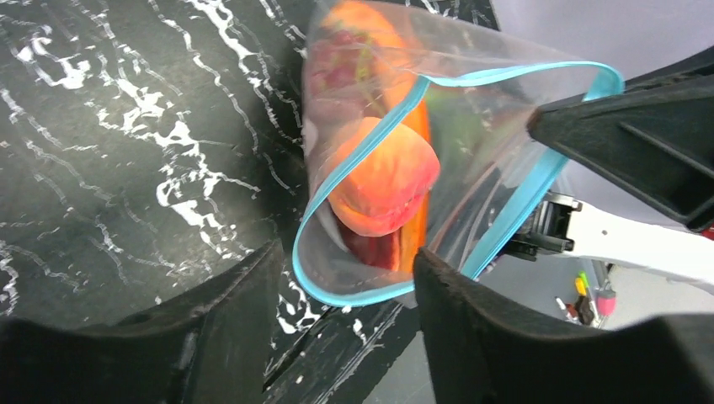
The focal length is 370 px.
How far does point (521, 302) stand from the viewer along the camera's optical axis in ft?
2.121

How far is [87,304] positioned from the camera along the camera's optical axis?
0.287 meters

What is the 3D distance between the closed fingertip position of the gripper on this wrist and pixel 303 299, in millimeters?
267

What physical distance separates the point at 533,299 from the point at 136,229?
2.138 ft

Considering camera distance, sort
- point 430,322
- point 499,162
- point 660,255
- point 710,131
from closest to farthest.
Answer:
point 430,322 → point 710,131 → point 499,162 → point 660,255

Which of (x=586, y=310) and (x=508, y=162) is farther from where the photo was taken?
(x=586, y=310)

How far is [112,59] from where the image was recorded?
0.942 ft

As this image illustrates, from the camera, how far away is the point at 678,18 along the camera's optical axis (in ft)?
1.484

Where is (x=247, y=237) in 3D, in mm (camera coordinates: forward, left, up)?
(358, 102, -32)

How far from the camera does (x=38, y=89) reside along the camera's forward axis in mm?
263

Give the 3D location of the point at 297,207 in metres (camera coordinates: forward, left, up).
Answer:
(0.387, 0.056, -0.002)

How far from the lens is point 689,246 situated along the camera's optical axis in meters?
0.386

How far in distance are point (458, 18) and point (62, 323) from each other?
1.850 feet

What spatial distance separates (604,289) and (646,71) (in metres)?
0.531

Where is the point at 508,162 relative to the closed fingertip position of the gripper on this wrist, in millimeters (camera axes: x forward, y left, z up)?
(49, -88, 42)

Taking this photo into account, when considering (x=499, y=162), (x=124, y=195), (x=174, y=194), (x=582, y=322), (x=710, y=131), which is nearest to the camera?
(x=710, y=131)

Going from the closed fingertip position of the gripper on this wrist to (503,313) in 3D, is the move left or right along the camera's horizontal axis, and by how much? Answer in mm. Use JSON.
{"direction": "right", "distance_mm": 35}

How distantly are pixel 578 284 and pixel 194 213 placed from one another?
774 millimetres

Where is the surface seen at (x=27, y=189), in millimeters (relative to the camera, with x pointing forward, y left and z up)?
(263, 237, 12)

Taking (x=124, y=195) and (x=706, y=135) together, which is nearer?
(x=706, y=135)

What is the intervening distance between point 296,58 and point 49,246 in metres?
0.272

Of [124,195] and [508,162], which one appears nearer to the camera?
[508,162]

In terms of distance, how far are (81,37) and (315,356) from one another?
370 millimetres

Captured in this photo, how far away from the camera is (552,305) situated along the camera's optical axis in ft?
2.332

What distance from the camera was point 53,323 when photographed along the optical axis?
10.87 inches

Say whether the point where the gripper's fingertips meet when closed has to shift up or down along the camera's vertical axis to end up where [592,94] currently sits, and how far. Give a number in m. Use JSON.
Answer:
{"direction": "up", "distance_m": 0.071}

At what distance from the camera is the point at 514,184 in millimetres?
197
